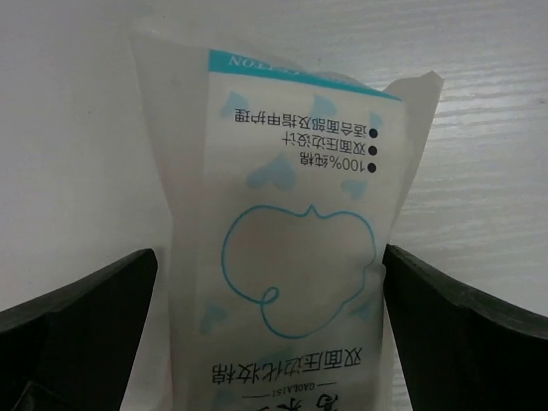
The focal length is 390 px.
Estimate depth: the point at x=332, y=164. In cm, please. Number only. 11.4
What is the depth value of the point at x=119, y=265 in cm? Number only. 12.2
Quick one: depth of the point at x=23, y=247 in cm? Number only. 17.3
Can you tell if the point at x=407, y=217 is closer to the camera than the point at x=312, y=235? no
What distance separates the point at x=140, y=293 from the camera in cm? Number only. 13.2
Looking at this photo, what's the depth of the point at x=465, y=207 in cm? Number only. 14.5
